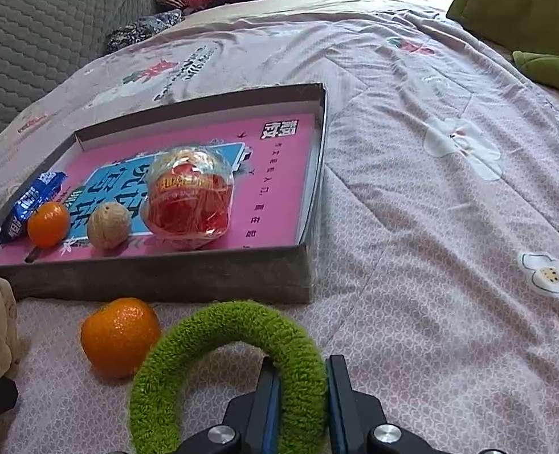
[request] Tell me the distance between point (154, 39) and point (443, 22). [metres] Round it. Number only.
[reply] 0.71
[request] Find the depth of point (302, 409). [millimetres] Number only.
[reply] 91
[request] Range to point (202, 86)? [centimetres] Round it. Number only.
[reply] 44
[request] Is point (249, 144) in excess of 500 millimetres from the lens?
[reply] no
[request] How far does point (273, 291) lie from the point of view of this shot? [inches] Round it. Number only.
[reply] 6
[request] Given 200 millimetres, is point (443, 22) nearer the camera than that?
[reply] no
